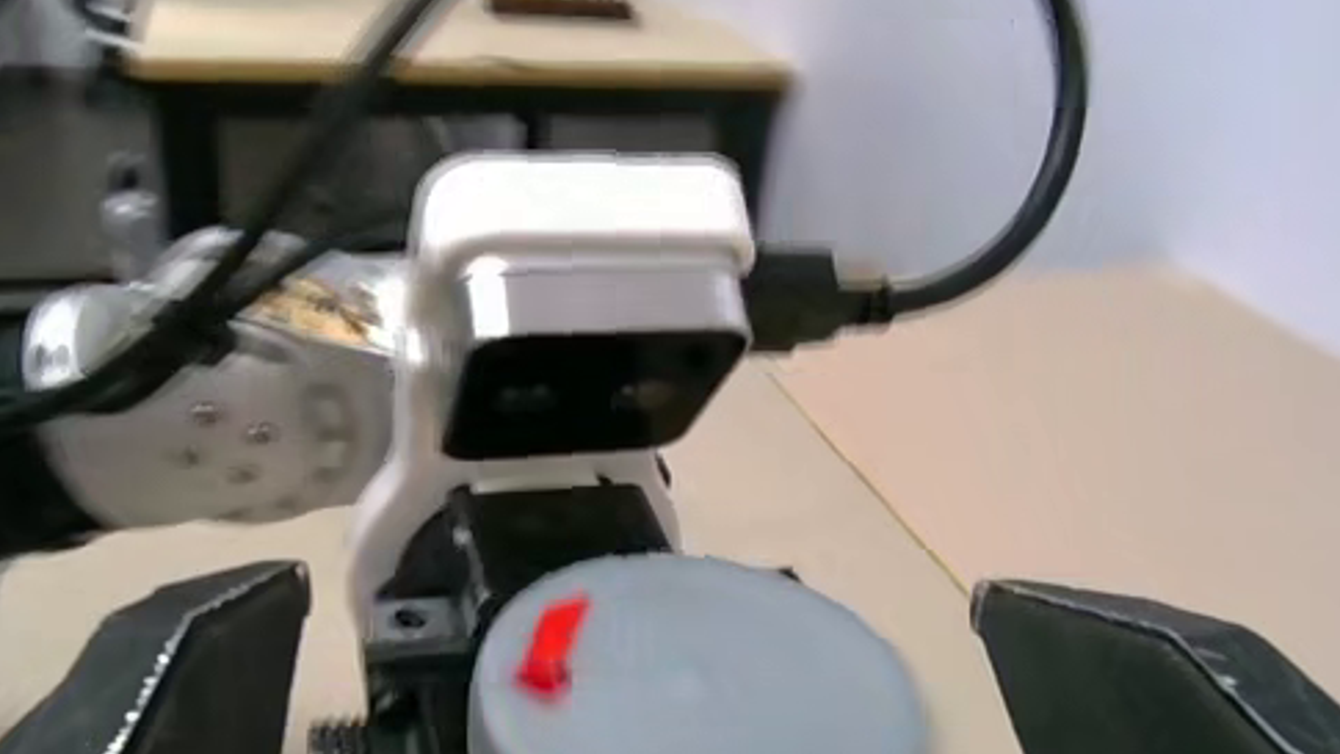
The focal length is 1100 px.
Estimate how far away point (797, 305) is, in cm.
18.3
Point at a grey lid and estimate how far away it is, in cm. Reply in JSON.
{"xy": [728, 752], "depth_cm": 10.3}
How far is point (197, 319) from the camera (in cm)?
20.6
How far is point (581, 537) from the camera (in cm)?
17.6
